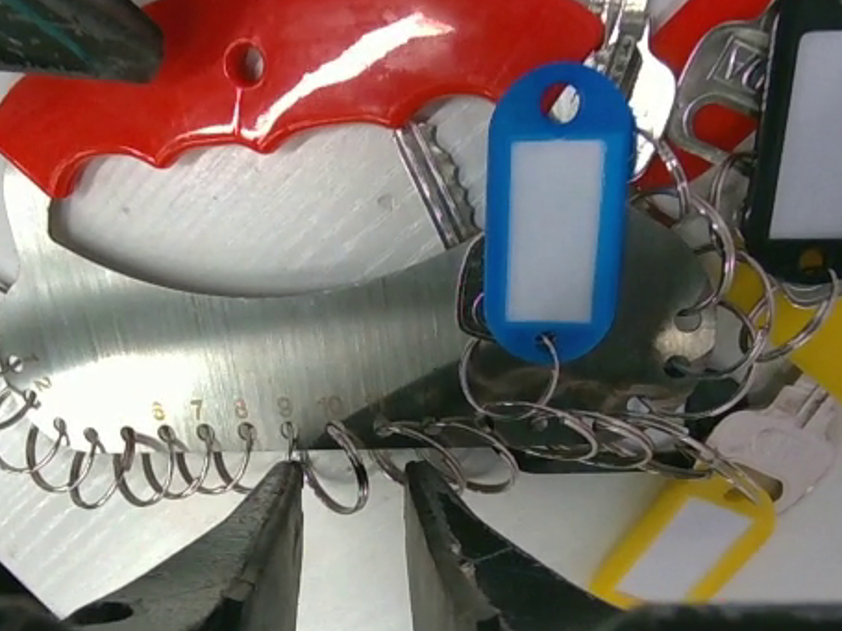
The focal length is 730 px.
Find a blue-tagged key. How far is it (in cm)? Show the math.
Position in the image: (557, 178)
Opposite edges: (555, 345), (564, 64)
Size in pixels = √((564 − 555)² + (345 − 64)²) = 281 px
True size ≈ 4.5 cm
Depth = focal length × true size ÷ size in pixels = 730 × 4.5 ÷ 281 = 11.7 cm
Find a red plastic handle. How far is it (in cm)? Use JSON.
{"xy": [356, 39], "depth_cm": 12.0}
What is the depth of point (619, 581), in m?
0.153
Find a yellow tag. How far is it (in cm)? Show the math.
Position in the image: (702, 530)
Opposite edges: (647, 514), (724, 583)
Size in pixels = √((724 − 647)² + (583 − 514)²) = 103 px
True size ≈ 2.2 cm
Depth = focal length × true size ÷ size in pixels = 730 × 2.2 ÷ 103 = 15.6 cm
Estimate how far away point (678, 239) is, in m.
0.118
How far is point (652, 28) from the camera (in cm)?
11.4
